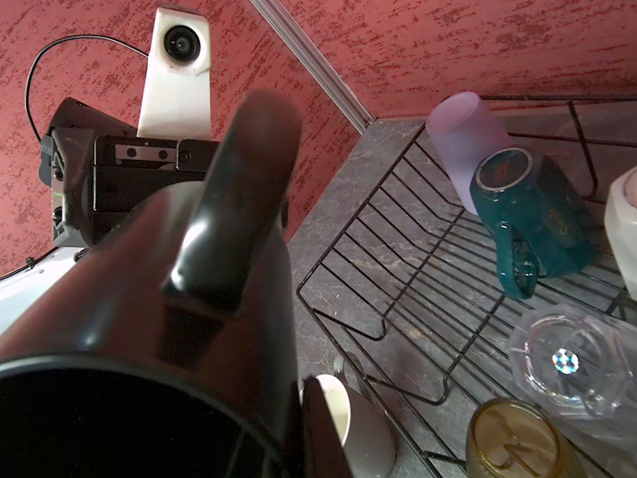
Need to know how long the dark teal cup is before moving on. (Unit: mm) Maybe 126 mm.
Is the dark teal cup nearer the camera than the dish rack, or is it the reverse? The dark teal cup.
